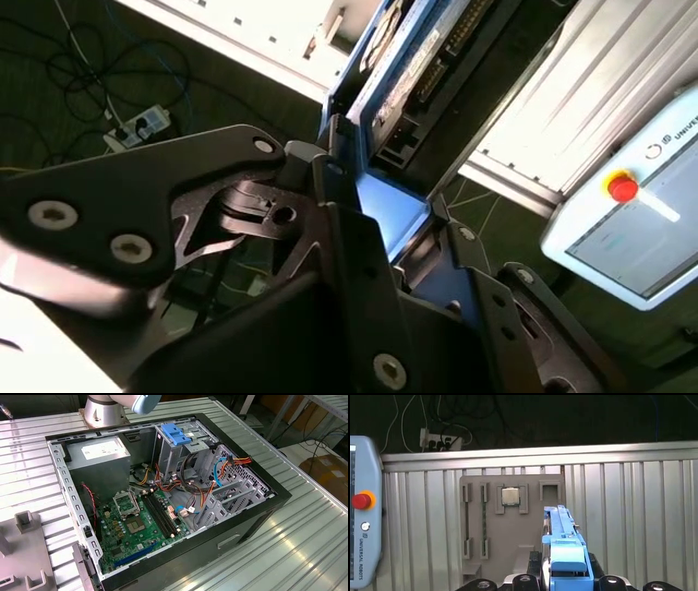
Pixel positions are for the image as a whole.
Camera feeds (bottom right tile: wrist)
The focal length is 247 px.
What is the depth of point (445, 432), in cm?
133.0
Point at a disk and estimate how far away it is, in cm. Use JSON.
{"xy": [566, 557], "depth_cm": 12.3}
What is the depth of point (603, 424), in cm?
133.3
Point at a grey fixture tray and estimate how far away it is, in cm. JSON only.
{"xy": [511, 523], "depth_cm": 49.1}
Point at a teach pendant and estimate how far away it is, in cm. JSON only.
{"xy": [359, 517], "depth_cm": 46.7}
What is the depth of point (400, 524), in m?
0.503
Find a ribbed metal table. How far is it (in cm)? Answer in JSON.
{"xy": [650, 504], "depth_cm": 49.8}
